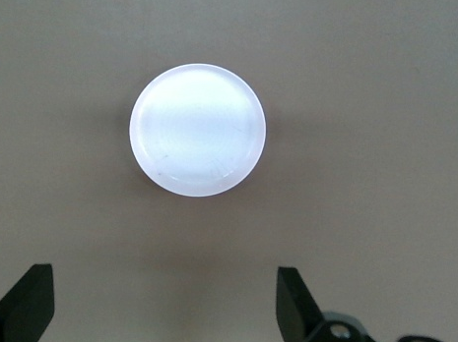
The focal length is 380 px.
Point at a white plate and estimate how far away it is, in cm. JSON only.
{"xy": [196, 121], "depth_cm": 52.5}
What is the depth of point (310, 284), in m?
0.590
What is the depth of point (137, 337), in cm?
60.7
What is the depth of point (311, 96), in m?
0.527
